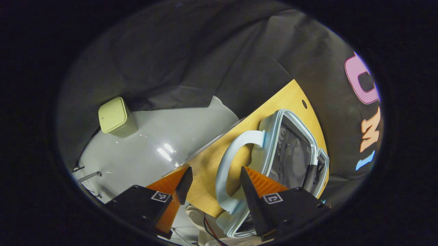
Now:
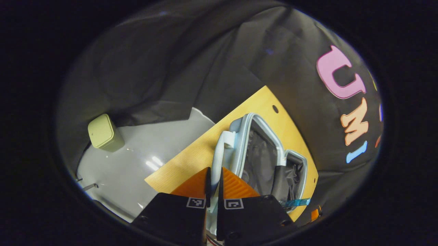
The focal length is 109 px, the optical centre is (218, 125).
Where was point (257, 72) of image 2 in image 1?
[286, 65]
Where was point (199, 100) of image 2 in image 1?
[221, 88]
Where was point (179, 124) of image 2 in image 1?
[198, 112]
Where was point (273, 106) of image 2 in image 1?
[302, 100]
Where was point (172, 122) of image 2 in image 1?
[191, 110]
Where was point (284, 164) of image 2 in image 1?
[316, 163]
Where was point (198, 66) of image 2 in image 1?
[225, 52]
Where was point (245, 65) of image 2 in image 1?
[274, 55]
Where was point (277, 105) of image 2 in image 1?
[305, 100]
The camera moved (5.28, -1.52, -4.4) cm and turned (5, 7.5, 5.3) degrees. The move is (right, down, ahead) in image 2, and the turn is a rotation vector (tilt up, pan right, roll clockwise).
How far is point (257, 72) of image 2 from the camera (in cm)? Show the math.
Match in image 1: (286, 65)
Lens distortion: too large to triangulate
Depth by eye ≈ 57.1 cm
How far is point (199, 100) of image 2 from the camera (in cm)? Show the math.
Match in image 1: (221, 88)
Lens distortion: too large to triangulate
Depth by eye ≈ 99.1 cm
